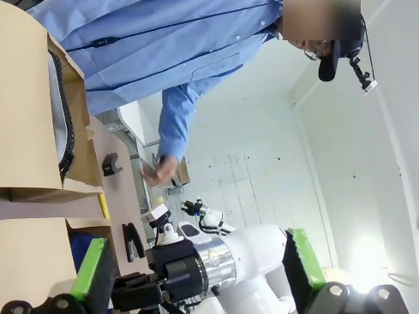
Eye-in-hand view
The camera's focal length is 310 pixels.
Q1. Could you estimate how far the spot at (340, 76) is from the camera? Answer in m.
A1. 2.543 m or so.

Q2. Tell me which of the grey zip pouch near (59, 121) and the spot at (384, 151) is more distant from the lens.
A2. The spot at (384, 151) is further.

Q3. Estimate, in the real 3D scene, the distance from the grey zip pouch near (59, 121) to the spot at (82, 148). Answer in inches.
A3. My estimate is 5.9 in.

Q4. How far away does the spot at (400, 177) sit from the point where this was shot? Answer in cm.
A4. That's 199.1 cm.

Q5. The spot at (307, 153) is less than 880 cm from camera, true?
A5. Yes

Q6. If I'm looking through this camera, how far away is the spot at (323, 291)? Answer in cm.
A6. Maybe 9.2 cm.

